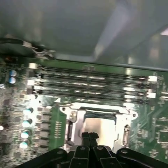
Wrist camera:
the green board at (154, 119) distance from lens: 19.0cm.
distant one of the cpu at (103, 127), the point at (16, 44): The cpu at (103, 127).
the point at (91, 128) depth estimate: 17.5cm.
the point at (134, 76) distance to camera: 18.8cm.
